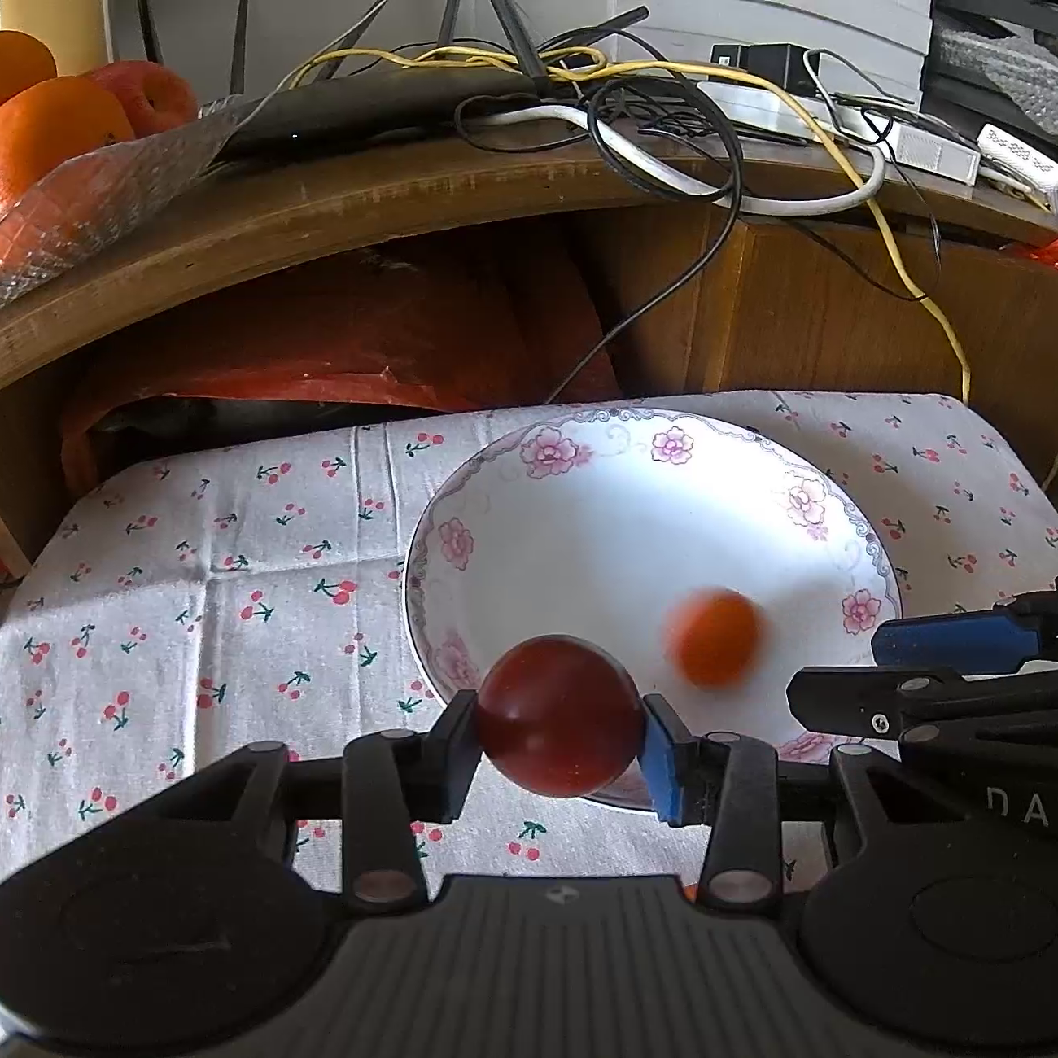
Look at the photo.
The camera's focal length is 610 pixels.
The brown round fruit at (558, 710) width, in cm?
3.9 cm

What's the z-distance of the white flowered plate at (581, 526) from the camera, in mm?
256 mm

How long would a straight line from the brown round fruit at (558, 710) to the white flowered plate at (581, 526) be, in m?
0.137 m

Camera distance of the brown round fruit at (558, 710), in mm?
129 mm

